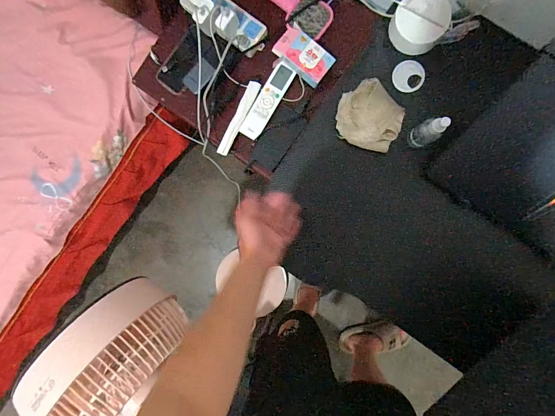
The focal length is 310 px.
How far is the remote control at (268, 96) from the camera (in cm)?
71.1
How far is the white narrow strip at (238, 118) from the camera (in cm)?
72.2
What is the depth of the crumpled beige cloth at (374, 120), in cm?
56.5
